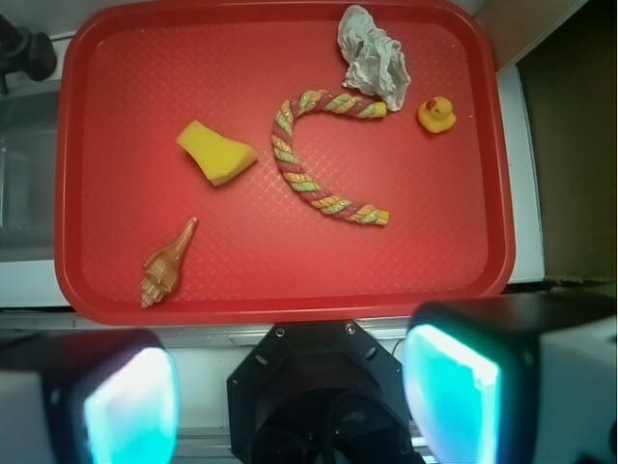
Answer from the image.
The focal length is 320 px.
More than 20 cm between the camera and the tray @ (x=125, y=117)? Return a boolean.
true
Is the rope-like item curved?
Yes, it is bent into a C shape.
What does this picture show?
It shows a robot gripper's view of a red tray with a few small assorted objects on it.
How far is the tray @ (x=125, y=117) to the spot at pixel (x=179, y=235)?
12.6 cm
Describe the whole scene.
A red tray holds a yellow block-like piece, a twisted multicoloured rope-like item, a crumpled white piece of material, a small yellow rubber duck and a brown spiral shell. Below the tray are dark gripper parts with glowing bluish-white pads on either side. Part of a metal basin and a dark fixture can be seen at the left.
